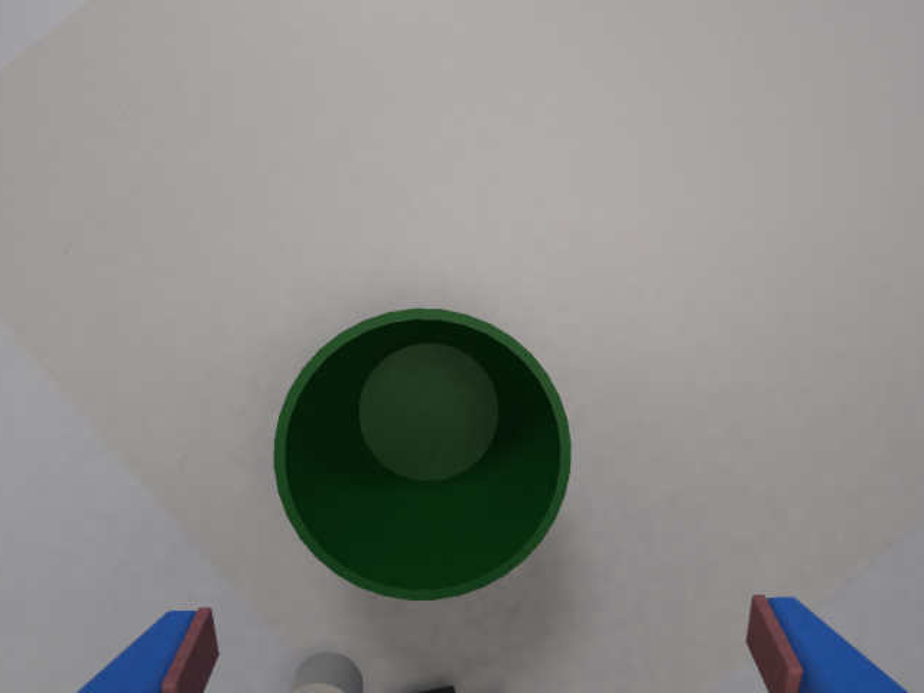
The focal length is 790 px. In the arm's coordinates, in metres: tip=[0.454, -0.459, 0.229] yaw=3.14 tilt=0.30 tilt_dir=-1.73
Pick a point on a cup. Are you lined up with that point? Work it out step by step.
Cup: pixel (422, 454)
Going straight down, the gripper lands at: (460, 426)
Error right in the image ≈ -0.014 m
Error up in the image ≈ -0.010 m
Image right, in the arm's axes = (cos(yaw), sin(yaw)) = (cos(3.14), sin(3.14)) = (-1.000, 0.002)
Image up, in the arm's axes = (-sin(yaw), cos(yaw)) = (-0.002, -1.000)
Move = error right × image right + error up × image up = -0.014 × (-1.000, 0.002) + (-0.010) × (-0.002, -1.000) = (0.014, 0.010) m
Goal = tip + move = (0.454, -0.459) + (0.014, 0.010) = (0.468, -0.449) m
Distance to move = √(0.014² + 0.010²) = 0.017 m
Lined up (within 0.02 m)? 0.017 < 0.02, so yes
